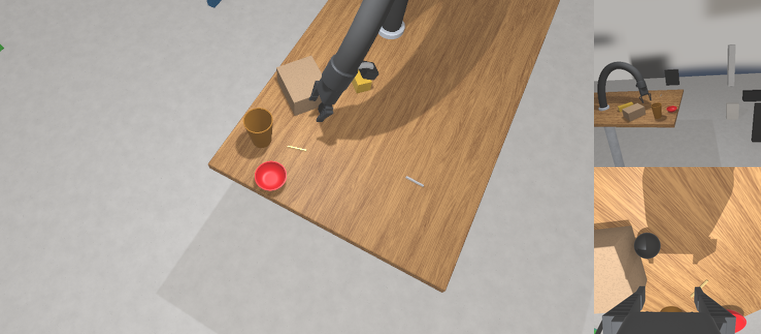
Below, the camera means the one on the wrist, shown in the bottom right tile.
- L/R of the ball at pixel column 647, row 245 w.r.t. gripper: left
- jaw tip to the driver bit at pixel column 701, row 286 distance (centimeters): 11.6
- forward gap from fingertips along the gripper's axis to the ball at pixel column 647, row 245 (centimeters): 1.9
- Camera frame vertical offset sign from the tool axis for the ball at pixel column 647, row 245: up
